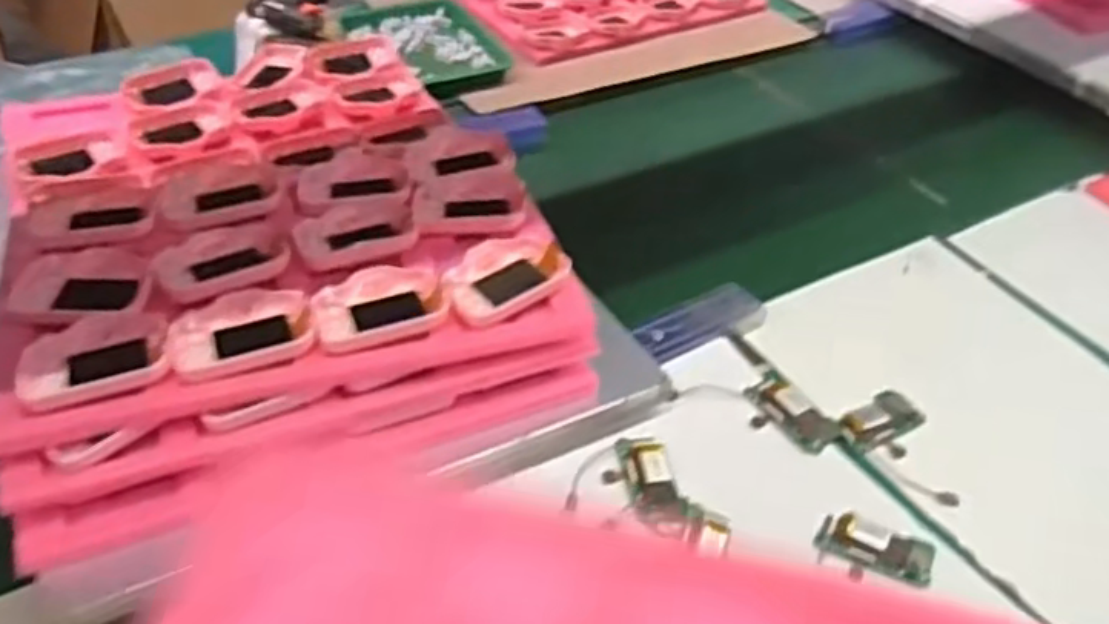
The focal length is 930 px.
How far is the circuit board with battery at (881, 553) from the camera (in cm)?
61.6
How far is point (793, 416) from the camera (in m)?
0.70
